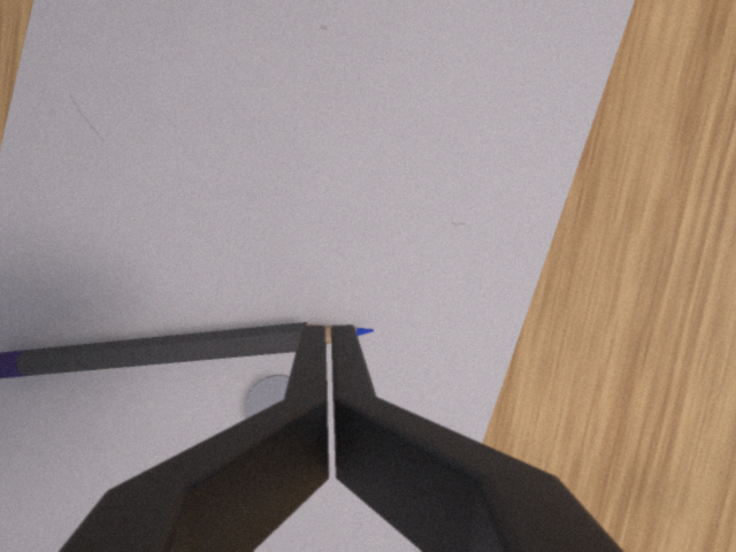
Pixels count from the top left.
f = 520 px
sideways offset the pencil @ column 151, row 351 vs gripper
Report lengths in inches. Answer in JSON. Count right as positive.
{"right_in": -2.4}

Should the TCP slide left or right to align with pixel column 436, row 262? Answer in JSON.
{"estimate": "right"}

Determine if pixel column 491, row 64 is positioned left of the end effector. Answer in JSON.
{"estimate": false}

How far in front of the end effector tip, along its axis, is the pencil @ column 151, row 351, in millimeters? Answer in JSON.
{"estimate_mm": 78}

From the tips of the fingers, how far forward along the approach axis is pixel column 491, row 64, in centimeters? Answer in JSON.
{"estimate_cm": 9.9}

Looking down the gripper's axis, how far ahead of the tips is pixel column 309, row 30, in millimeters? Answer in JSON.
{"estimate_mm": 114}

